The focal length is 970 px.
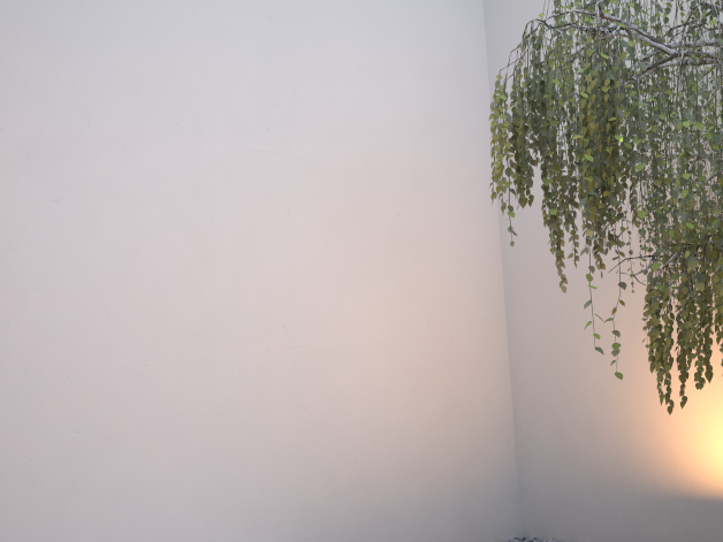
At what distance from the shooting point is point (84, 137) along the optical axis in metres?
4.25

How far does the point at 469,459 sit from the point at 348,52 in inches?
83.4

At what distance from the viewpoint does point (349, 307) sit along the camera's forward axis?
481cm

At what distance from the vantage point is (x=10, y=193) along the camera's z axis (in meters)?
4.08

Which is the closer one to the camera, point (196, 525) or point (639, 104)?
point (639, 104)

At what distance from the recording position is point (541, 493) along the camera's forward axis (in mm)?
5113

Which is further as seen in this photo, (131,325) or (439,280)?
(439,280)

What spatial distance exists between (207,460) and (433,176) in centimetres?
182

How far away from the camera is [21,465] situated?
3966mm

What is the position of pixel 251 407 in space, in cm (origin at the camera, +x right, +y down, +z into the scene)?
(-46, 60, 448)

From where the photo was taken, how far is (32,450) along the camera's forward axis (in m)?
3.99

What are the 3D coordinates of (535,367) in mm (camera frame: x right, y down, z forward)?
(912, 508, 5149)

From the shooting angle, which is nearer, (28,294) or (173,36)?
(28,294)

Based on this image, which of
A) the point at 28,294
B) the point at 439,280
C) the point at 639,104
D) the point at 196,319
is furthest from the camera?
the point at 439,280

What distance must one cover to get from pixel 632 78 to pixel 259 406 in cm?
230

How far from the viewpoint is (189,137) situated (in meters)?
4.48

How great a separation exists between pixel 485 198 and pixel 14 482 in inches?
103

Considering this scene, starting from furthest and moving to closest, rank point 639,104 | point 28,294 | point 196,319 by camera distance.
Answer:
point 196,319
point 28,294
point 639,104

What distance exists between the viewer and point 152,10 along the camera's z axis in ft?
14.6

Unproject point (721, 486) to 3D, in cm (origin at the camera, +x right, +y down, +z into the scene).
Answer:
(161, 97, 413)

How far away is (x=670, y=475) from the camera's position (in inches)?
172

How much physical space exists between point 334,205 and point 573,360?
1410mm

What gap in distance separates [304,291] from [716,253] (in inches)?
94.9
